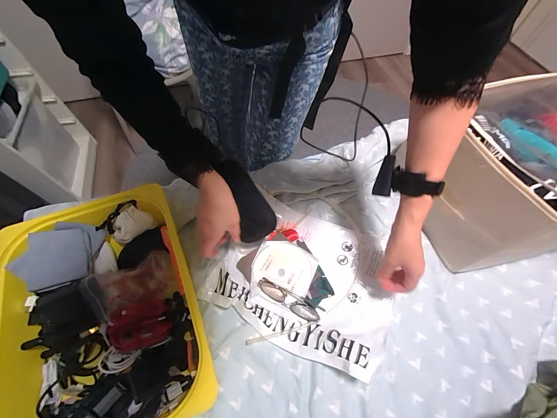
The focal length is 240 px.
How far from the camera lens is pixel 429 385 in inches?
16.88

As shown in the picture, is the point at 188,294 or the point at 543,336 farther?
the point at 543,336

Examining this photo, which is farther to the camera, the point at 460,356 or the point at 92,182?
the point at 92,182

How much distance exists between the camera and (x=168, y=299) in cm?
47.9

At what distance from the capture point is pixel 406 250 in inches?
14.73

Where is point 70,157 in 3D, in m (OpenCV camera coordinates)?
(-1.061, -0.260, 1.238)

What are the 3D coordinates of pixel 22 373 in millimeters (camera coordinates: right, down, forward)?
(-411, 265, 390)

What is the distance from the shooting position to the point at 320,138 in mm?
1546

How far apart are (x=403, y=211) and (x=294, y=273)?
23.8 centimetres

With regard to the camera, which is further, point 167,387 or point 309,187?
point 309,187

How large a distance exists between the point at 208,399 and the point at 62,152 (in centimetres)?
139.2

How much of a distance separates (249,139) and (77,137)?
4.104 ft

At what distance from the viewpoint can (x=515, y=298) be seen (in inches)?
19.72

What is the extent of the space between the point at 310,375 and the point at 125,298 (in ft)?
1.191

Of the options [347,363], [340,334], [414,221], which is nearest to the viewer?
[414,221]

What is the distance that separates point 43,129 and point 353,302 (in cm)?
147.6

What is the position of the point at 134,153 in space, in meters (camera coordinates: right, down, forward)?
(-0.867, -0.331, 1.460)

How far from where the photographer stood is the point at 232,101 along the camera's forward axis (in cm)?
68.5

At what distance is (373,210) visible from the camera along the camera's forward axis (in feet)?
1.969

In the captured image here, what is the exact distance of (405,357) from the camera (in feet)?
1.467

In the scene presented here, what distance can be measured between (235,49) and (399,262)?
49.0 cm

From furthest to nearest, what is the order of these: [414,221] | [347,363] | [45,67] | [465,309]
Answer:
1. [45,67]
2. [465,309]
3. [347,363]
4. [414,221]

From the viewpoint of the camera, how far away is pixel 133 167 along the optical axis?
1.376 metres
